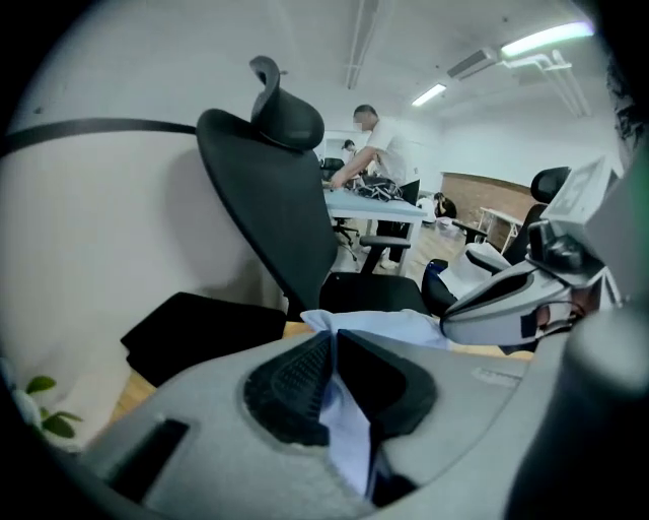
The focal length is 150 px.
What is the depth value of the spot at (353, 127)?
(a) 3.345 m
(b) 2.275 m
(a)
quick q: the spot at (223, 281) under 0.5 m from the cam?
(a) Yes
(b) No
(a)
